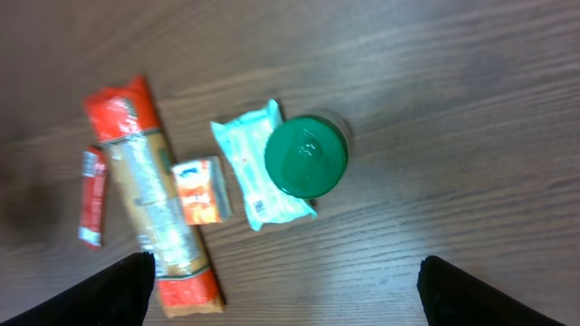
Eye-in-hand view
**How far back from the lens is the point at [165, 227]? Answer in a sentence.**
Seen from the camera, the point at [165, 227] lies at a depth of 0.354 metres.

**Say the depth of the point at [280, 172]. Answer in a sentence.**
In this image, the depth of the point at [280, 172] is roughly 0.241 metres.

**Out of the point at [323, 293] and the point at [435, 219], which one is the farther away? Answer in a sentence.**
In terms of distance to the camera, between the point at [323, 293] and the point at [435, 219] the larger belongs to the point at [323, 293].

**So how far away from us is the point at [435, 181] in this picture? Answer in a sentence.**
Relative to the camera, the point at [435, 181] sits at a depth of 0.289 metres.

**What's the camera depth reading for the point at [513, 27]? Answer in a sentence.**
The camera's distance to the point at [513, 27] comes out to 0.244 metres.

